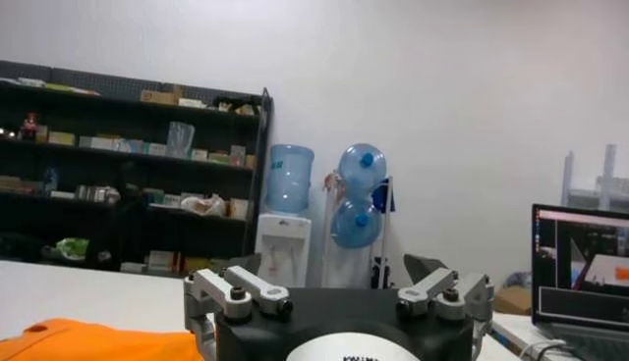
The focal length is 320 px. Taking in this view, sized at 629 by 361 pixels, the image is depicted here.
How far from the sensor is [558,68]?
232.1 cm

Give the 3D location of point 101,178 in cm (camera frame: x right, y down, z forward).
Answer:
(-140.5, -2.4, 207.3)

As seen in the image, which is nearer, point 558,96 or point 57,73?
point 57,73

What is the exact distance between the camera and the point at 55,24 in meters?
2.126

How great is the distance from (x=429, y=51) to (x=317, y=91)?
851mm

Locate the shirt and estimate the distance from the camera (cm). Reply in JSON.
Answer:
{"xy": [89, 342], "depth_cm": 38.0}

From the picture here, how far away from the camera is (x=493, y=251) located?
2256 mm

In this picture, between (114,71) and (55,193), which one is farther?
(114,71)

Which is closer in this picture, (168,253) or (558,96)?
(168,253)

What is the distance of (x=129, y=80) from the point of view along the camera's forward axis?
2130 millimetres

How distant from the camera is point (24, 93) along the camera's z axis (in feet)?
6.449

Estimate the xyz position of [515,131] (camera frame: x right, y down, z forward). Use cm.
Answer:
(141.4, -35.7, 229.0)

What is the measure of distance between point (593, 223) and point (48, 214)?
2.621 meters

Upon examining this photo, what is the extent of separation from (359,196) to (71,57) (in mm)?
2110

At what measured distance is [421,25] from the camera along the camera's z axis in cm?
226.8

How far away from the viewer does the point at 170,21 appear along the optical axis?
85.36 inches

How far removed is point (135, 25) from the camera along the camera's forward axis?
7.065ft

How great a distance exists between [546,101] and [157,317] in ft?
8.992
